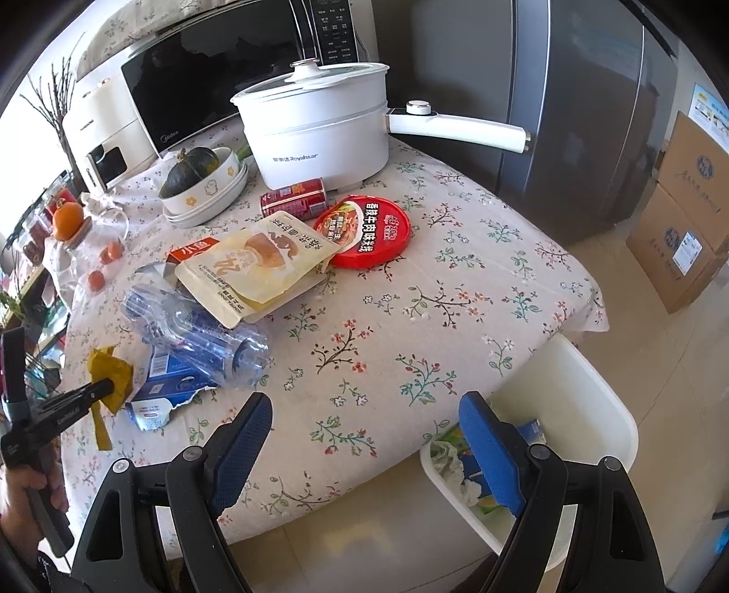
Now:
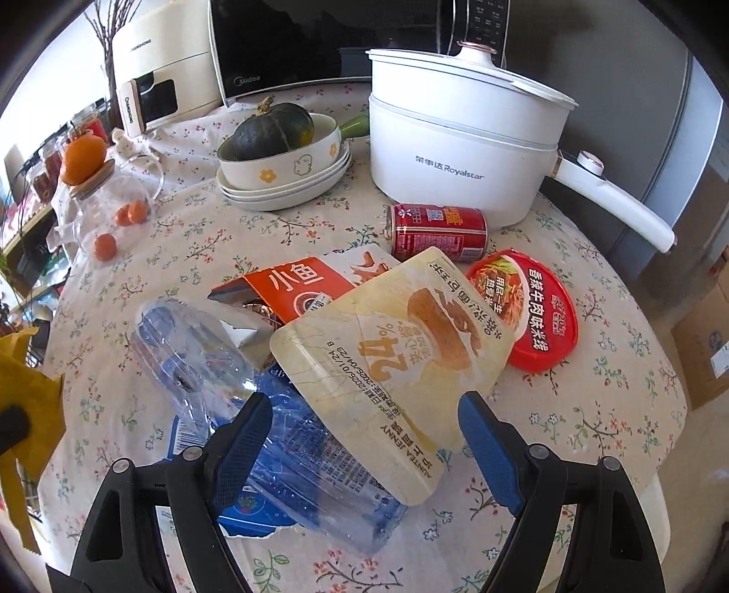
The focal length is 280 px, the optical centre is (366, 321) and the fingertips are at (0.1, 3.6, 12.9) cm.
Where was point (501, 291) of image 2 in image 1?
[340, 225]
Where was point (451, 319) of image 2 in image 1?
[276, 244]
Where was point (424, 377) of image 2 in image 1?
[249, 272]
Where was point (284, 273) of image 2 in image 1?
[190, 247]
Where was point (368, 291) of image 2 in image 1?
[226, 241]
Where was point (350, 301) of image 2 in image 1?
[214, 248]
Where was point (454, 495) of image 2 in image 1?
[302, 355]
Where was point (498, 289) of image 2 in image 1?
[338, 224]
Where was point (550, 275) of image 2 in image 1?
[387, 203]
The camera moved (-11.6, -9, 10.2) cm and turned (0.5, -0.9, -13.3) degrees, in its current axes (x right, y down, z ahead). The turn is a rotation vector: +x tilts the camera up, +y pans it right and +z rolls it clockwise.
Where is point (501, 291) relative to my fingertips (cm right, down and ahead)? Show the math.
In image 1: (340, 225)
Lens distortion: too large to triangulate
Depth ≈ 22.2 cm
Right of the camera ≈ 11.7 cm
Down from the camera ≈ -2.5 cm
From the fingertips = (right, down, depth) - fingertips = (11.7, -2.5, 22.2) - (0.1, 3.6, 12.9) = (11.6, -6.1, 9.3) cm
If I closed now, would that point be between the fingertips? no
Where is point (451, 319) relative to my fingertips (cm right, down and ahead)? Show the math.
In image 1: (276, 244)
Lens distortion: too large to triangulate
Depth ≈ 16.0 cm
Right of the camera = (x - centre x) × depth / focal length = (451 - 366) × 16.0 / 280 = 4.9 cm
Down from the camera = (y - centre y) × depth / focal length = (319 - 321) × 16.0 / 280 = -0.1 cm
From the fingertips = (right, down, depth) - fingertips = (4.9, -0.1, 16.0) - (0.1, 3.6, 12.9) = (4.8, -3.7, 3.1) cm
If I closed now, would that point be between the fingertips? no
